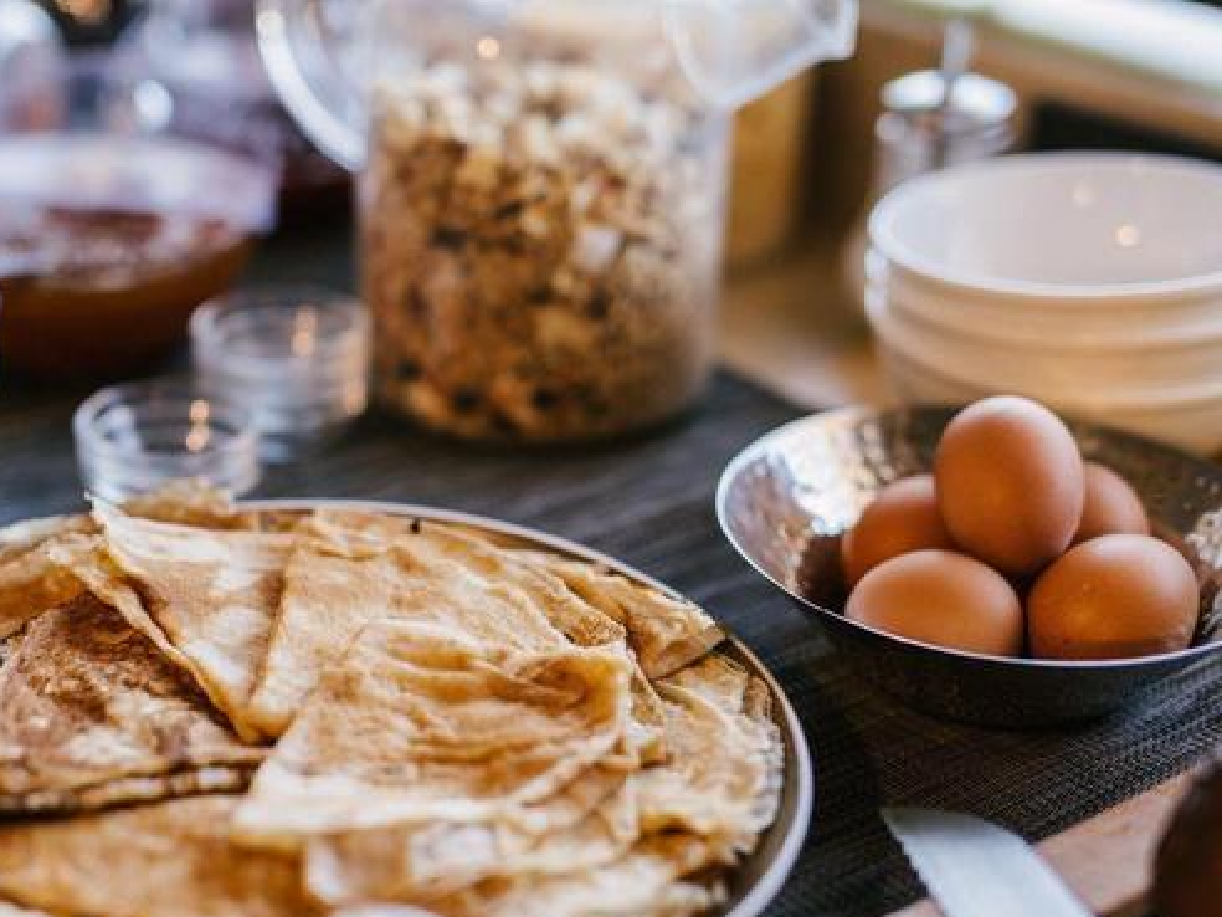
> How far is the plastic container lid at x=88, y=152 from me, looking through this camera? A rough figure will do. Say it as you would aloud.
One hundred four centimetres
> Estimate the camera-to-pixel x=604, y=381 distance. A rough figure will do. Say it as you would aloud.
Ninety-one centimetres
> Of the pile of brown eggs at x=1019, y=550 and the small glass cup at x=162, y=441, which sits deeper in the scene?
The small glass cup
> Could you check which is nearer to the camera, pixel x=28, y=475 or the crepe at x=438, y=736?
The crepe at x=438, y=736
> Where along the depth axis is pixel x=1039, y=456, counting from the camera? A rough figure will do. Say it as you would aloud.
Seventy-five centimetres
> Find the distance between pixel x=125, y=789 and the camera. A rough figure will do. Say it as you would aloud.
Sixty-eight centimetres
